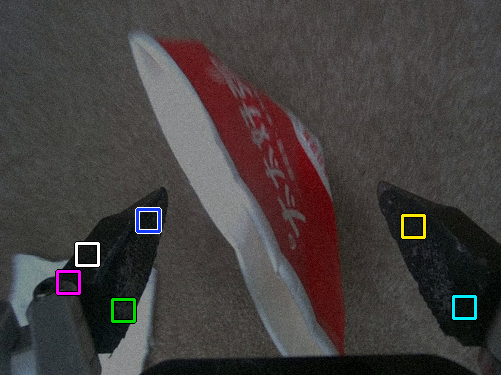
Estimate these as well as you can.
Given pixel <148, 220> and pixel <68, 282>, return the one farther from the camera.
pixel <148, 220>
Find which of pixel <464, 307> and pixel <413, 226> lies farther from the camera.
pixel <413, 226>
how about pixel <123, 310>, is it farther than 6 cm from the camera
yes
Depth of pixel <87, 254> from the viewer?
8.1 cm
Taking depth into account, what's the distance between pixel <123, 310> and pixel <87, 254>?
1.9 cm
